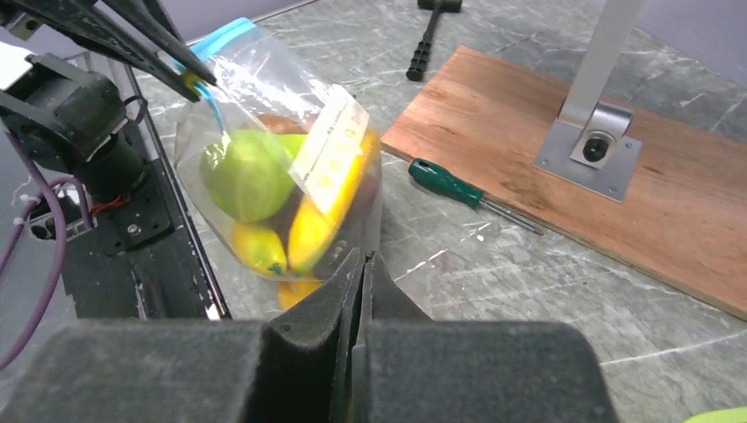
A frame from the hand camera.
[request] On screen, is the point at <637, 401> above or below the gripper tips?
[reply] In the photo, the point at <637, 401> is below the gripper tips.
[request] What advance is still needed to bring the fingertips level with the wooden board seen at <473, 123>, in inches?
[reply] Still 12.0 inches.
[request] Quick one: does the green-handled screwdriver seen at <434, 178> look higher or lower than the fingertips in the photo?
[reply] In the photo, the green-handled screwdriver seen at <434, 178> appears higher than the fingertips.
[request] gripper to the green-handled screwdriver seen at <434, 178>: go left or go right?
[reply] My answer: right.
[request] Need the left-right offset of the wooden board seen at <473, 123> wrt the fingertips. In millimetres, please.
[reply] Something like 120 millimetres right.
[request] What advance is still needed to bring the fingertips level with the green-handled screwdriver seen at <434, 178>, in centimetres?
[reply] Approx. 21.7 centimetres.
